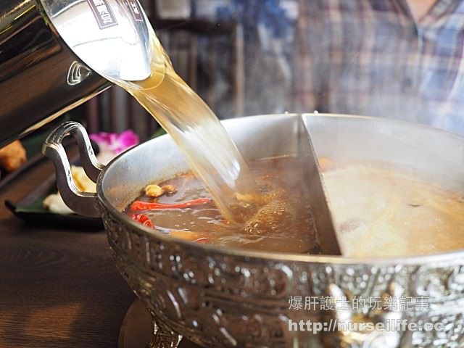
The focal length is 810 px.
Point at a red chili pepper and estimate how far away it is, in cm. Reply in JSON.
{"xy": [167, 206], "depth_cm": 67.1}
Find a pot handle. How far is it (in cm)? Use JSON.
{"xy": [64, 167], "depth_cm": 58.6}
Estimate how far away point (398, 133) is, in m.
0.716
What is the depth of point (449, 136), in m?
0.677
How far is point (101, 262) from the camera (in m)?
0.695
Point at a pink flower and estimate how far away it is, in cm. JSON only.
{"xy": [115, 141], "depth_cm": 97.1}
